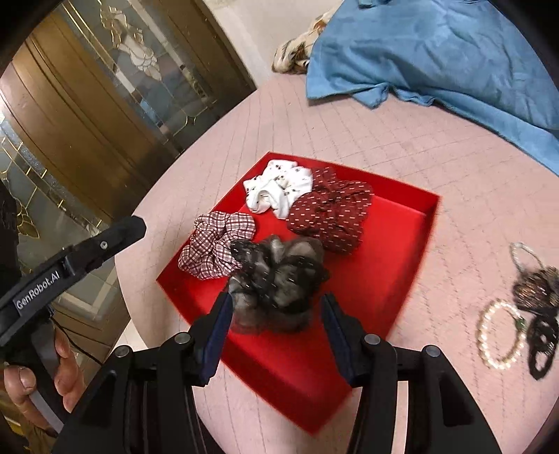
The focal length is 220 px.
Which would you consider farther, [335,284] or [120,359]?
[335,284]

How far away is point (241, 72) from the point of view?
0.846 metres

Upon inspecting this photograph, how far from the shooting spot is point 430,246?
176mm

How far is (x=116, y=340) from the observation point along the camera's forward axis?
2.931 ft

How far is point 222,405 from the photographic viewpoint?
0.165 meters

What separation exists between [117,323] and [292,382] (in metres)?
1.191

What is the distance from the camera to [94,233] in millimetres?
684

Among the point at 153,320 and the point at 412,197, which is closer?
the point at 412,197

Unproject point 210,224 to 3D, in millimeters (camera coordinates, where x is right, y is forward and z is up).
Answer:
(-73, 234, 19)

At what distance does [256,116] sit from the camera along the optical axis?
0.484 meters

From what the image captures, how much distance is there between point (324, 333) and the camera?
0.171m

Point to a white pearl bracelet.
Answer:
(500, 339)

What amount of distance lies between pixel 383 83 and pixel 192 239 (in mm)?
475

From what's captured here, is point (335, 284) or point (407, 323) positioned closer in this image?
point (407, 323)

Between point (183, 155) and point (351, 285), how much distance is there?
577 mm

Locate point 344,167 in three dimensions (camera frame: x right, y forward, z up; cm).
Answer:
(7.8, 22.3, 8.3)

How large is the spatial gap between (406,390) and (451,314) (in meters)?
0.078

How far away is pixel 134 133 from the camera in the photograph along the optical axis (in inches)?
25.97

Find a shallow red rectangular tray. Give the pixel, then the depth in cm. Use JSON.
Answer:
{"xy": [391, 251], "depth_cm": 18.6}

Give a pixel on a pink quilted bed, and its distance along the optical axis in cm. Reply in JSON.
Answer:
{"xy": [454, 182], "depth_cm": 19.4}
